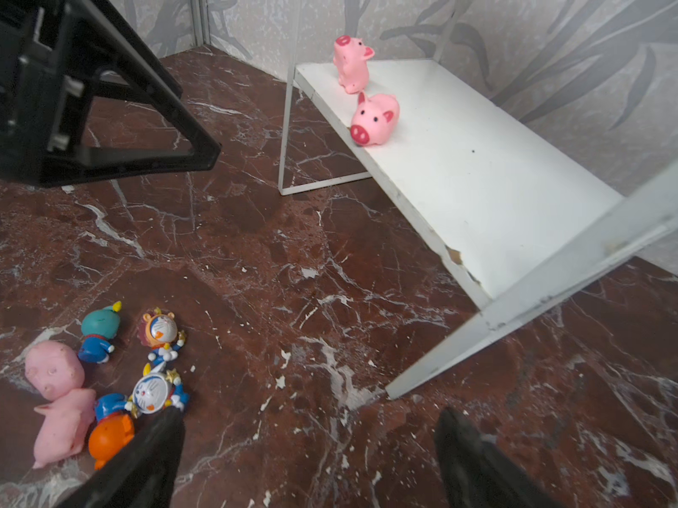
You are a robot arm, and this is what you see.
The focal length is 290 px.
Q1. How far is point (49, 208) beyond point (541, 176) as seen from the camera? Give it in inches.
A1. 1.9 in

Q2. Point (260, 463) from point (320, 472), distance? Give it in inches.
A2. 2.0 in

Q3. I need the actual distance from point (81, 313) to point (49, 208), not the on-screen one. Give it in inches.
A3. 6.2 in

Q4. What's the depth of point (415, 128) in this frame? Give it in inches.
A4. 10.5 in

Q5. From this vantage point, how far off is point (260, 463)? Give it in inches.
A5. 9.0 in

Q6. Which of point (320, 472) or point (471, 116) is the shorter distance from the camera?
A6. point (320, 472)

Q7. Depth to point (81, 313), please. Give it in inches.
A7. 10.0 in

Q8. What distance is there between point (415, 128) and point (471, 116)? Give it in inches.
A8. 3.2 in

